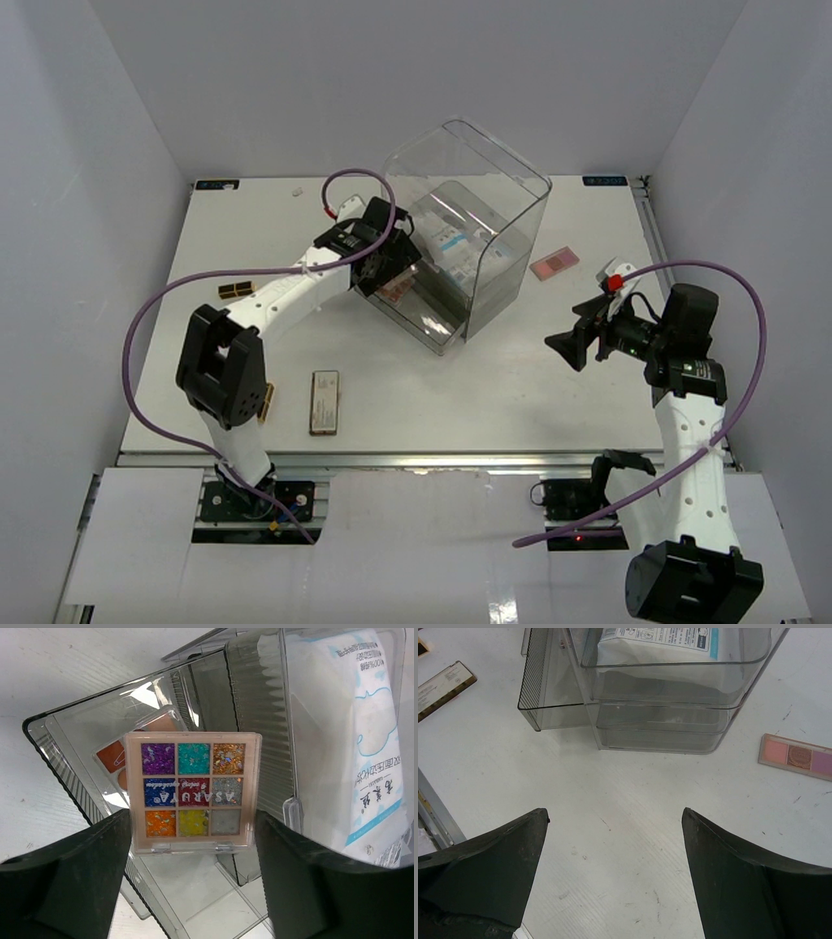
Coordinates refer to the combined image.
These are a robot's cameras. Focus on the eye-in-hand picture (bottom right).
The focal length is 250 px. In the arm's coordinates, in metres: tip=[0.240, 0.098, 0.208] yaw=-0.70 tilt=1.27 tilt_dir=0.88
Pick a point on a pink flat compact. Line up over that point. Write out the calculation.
Pink flat compact: at (796, 755)
Spot straight below the gripper: (625, 856)
Offset right in the image ≈ 0.243 m
Offset up in the image ≈ 0.135 m
Image right, in the arm's axes = (cos(yaw), sin(yaw)) = (cos(-0.70), sin(-0.70)) = (0.765, -0.644)
Image up, in the arm's axes = (-sin(yaw), cos(yaw)) = (0.644, 0.765)
Move = offset right · image right + offset up · image up = 0.243 · (0.765, -0.644) + 0.135 · (0.644, 0.765) = (0.273, -0.053) m
Target = tip + move = (0.240, 0.098) + (0.273, -0.053) = (0.513, 0.045) m
Length of the move = √(0.273² + (-0.053)²) = 0.278 m
Lined up already (within 0.02 m)? 0.278 ≥ 0.02, so no
